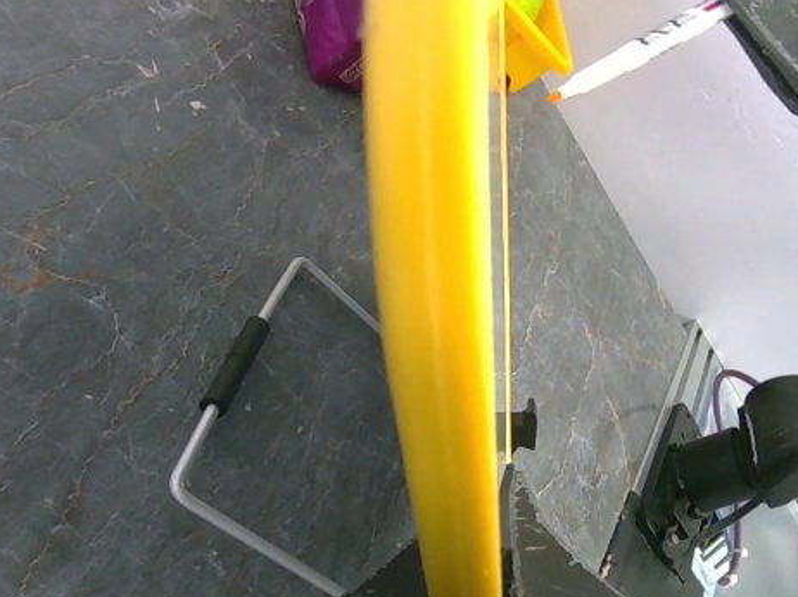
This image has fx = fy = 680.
sideways offset of the marker from fingertips = 9.0 cm right
hand lateral shift for the purple snack bag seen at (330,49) = 8.9 cm left
the marker forward distance from tips along the gripper's axis = 21.1 cm
the purple snack bag ahead of fingertips along the tool axis = 32.5 cm
